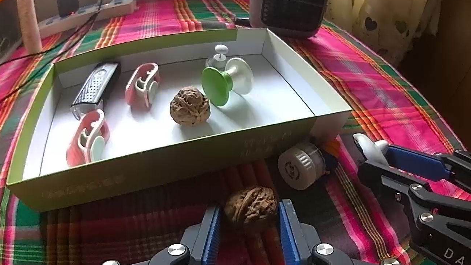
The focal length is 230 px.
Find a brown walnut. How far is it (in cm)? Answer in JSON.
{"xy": [251, 209], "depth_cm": 11.2}
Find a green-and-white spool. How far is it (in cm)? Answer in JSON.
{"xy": [226, 83], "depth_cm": 16.3}
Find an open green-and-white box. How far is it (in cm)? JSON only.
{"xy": [162, 168], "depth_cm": 11.7}
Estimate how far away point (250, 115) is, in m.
0.181
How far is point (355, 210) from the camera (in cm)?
14.1
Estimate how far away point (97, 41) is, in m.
0.245
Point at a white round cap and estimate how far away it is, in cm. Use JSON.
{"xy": [299, 165], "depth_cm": 12.9}
